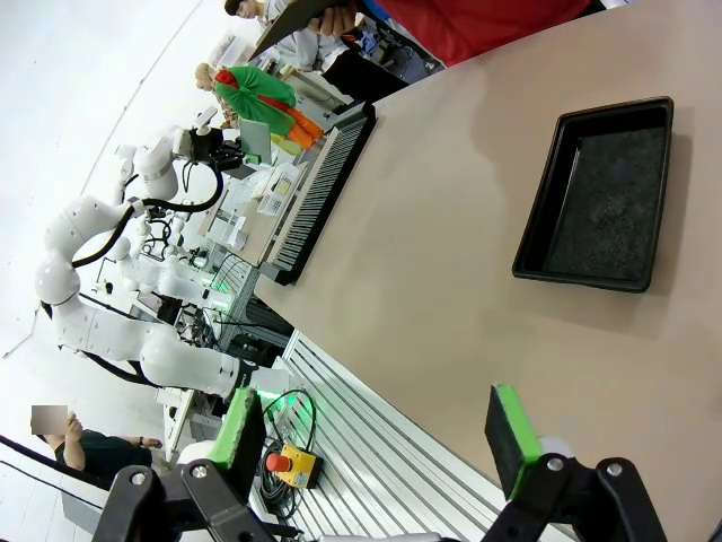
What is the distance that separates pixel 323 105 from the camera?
4.967 meters

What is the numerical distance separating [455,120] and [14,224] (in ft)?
18.936

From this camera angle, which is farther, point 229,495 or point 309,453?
point 309,453

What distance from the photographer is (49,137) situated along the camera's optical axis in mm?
3943

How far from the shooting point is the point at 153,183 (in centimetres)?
95.8

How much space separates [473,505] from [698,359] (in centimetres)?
36.9

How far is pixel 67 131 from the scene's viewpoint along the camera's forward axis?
13.338 feet

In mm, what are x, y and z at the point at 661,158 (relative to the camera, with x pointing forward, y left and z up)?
(268, -254, 103)

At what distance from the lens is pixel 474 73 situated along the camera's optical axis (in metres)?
0.629

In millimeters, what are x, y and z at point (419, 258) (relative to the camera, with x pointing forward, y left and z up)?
(547, -77, 29)

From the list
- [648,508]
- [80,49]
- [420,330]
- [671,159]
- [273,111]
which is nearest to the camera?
[648,508]

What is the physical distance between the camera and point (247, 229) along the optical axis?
7.756ft

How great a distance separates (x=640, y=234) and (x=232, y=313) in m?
1.971

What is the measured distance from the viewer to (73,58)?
3836 millimetres

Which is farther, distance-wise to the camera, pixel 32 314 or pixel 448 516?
pixel 32 314

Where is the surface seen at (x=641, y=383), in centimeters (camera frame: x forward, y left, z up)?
(23.7, -20.1, -7.5)

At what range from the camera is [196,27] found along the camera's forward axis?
452.8 cm

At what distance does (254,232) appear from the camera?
2204mm

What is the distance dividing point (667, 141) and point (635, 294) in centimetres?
13.4

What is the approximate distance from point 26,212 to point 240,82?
139.68 inches

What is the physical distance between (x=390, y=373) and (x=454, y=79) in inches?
21.58

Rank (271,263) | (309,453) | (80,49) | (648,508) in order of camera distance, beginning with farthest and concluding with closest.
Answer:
(80,49) > (271,263) > (309,453) > (648,508)

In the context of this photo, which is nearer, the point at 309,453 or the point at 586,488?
the point at 586,488
